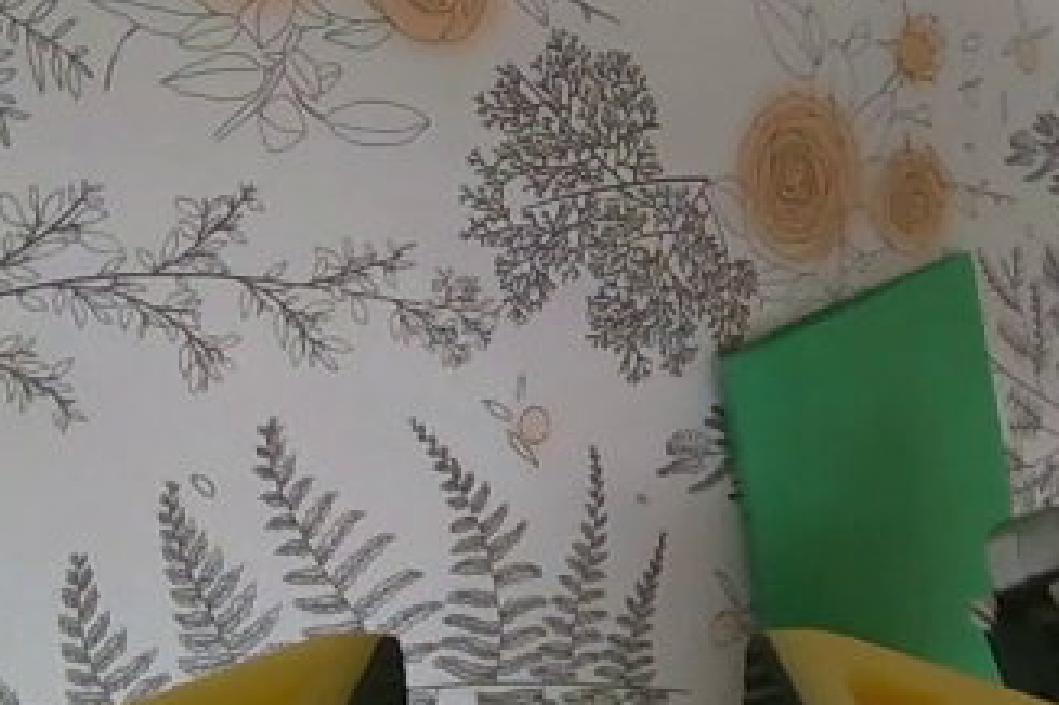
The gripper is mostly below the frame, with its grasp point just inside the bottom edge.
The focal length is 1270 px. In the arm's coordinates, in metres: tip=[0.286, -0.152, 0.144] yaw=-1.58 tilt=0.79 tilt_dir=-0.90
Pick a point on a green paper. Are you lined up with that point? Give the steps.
Green paper: at (862, 407)
Spot straight below the gripper: (57, 459)
Offset right in the image ≈ 0.187 m
Offset up in the image ≈ -0.008 m, after correcting for the viewing angle (in raw pixels, the point is above the landing spot)
Image right, in the arm's axes = (cos(yaw), sin(yaw)) = (cos(-1.58), sin(-1.58)) = (-0.009, -1.000)
Image up, in the arm's axes = (-sin(yaw), cos(yaw)) = (1.000, -0.009)
Move = offset right × image right + offset up × image up = 0.187 × (-0.009, -1.000) + (-0.008) × (1.000, -0.009) = (-0.010, -0.187) m
Target = tip + move = (0.286, -0.152) + (-0.010, -0.187) = (0.276, -0.339) m
Distance to move = √((-0.010)² + (-0.187)²) = 0.187 m
Lined up (within 0.02 m)? 0.187 ≥ 0.02, so no
